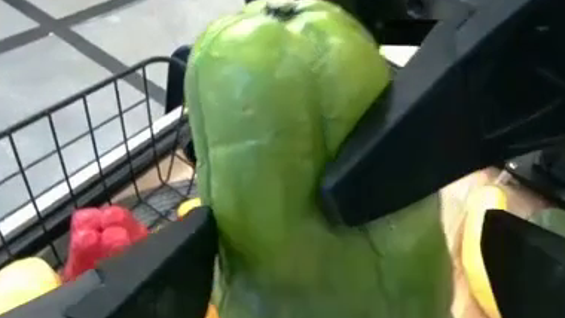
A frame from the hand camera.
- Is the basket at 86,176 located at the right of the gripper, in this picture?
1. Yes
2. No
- 2.
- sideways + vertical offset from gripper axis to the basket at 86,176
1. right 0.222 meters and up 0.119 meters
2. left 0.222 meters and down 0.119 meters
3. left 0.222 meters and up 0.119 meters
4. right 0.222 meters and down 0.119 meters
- 2.
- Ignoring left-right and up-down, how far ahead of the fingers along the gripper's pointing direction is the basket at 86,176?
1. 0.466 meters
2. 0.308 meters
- 2.
